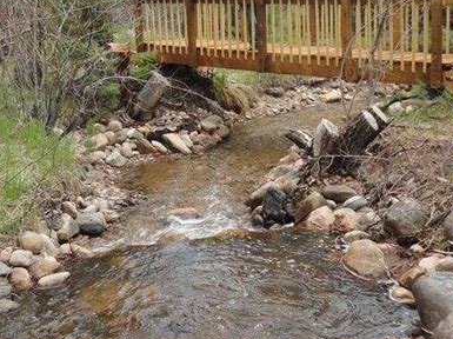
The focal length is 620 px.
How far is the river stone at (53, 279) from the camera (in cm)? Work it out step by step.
Endpoints: (36, 285), (69, 275)
True size ≈ 23.1 cm
Apparent size = sqrt((69 - 36)^2 + (285 - 275)^2) = 34 px
Depth = focal length * true size / apparent size = 620 * 23.1 / 34 = 421.2 cm
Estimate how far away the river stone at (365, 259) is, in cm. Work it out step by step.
Endpoints: (342, 260), (386, 260)
True size ≈ 29.6 cm
Apparent size = 386 - 342 = 44 px
Depth = focal length * true size / apparent size = 620 * 29.6 / 44 = 417.1 cm
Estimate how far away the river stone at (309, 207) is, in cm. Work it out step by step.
Endpoints: (294, 220), (323, 197)
True size ≈ 31.9 cm
Apparent size = sqrt((323 - 294)^2 + (220 - 197)^2) = 37 px
Depth = focal length * true size / apparent size = 620 * 31.9 / 37 = 534.5 cm
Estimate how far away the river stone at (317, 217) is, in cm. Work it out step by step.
Endpoints: (303, 223), (334, 223)
True size ≈ 25.0 cm
Apparent size = 334 - 303 = 31 px
Depth = focal length * true size / apparent size = 620 * 25.0 / 31 = 500.0 cm
